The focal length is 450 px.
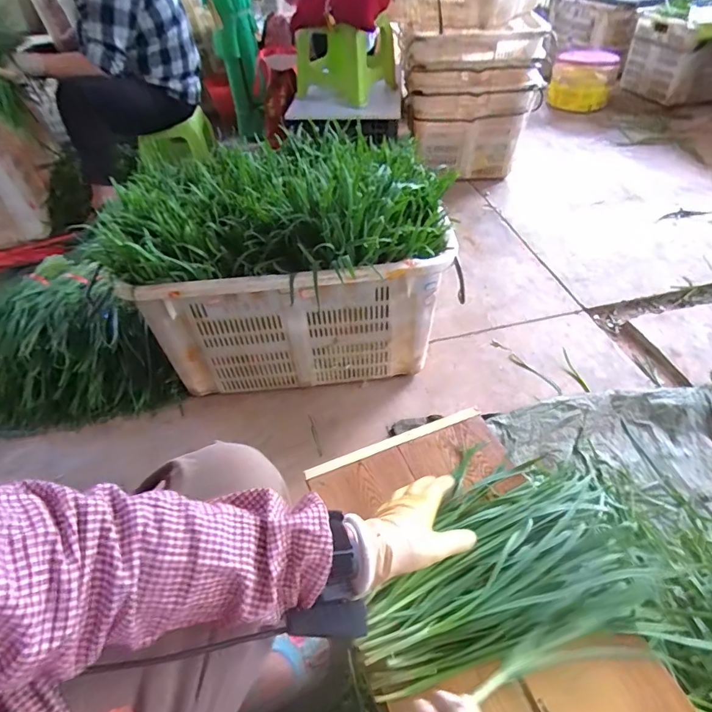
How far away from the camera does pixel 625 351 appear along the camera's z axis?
3.789 ft

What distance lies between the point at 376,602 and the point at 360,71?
1.508 meters

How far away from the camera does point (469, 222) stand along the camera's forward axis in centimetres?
157.1

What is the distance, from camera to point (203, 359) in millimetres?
984

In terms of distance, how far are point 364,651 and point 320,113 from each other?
5.482 feet

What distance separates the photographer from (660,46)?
2167mm

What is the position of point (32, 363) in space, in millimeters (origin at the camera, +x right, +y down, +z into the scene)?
(-782, 18, 1077)

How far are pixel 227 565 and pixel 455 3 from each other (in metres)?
1.724

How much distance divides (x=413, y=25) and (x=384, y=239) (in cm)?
118.9

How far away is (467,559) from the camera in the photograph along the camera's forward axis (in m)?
0.559

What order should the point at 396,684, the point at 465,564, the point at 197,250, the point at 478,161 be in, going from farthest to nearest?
the point at 478,161 > the point at 197,250 > the point at 465,564 > the point at 396,684

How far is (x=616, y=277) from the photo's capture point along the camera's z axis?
138.3 cm

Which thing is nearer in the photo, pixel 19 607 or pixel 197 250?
pixel 19 607

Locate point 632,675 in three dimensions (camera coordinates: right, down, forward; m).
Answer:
(0.300, 0.345, 0.485)

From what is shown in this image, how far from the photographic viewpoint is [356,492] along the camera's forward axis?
664 mm

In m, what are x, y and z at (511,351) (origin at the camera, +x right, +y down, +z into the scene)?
(0.402, -0.012, 1.168)

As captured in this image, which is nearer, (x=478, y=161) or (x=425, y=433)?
(x=425, y=433)

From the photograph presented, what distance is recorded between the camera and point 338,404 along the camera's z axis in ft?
3.477

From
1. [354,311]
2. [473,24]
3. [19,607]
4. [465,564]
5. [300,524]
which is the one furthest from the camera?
[473,24]

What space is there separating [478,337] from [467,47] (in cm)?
104.7

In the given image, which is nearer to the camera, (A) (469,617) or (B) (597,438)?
(A) (469,617)

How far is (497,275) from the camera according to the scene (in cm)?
140.5

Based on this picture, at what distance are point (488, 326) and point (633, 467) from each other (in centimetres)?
48.7
